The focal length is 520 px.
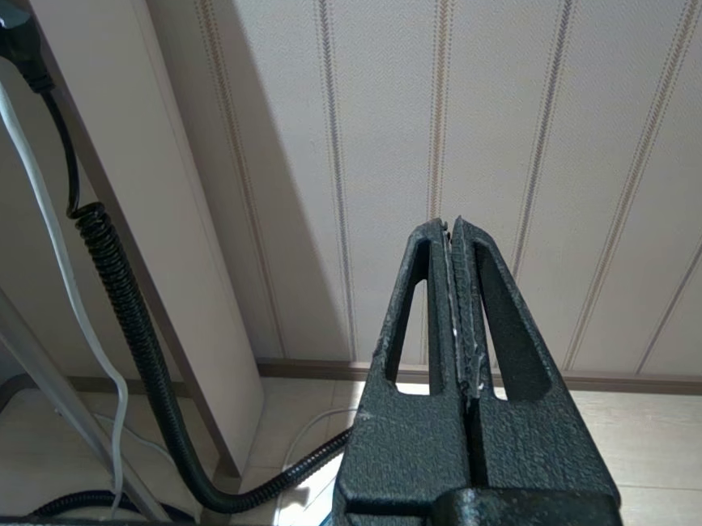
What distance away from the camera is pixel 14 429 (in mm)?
943

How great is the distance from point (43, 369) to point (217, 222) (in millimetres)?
274

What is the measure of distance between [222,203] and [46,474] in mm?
542

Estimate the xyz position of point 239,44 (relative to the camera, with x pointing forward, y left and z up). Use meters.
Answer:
(0.564, 0.117, 0.233)

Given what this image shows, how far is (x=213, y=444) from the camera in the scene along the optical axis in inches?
33.64

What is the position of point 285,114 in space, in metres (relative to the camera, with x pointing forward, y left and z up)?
(0.612, 0.074, 0.173)

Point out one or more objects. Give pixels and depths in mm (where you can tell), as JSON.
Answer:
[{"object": "grooved beige wall panel", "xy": [610, 163], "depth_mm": 595}, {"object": "coiled black cable", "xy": [125, 327]}]

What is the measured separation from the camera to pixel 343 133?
2.028ft

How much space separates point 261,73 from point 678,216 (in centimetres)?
54.4

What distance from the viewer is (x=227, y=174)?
0.68 meters

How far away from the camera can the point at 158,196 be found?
56.3cm

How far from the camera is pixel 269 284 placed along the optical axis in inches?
32.11

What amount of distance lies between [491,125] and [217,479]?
67.1cm

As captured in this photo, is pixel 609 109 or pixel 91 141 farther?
pixel 609 109

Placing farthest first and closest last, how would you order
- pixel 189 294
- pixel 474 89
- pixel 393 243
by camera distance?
pixel 393 243
pixel 189 294
pixel 474 89

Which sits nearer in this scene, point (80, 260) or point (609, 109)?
point (609, 109)

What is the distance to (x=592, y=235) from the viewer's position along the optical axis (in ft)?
2.19

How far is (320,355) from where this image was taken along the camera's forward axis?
92.6 centimetres
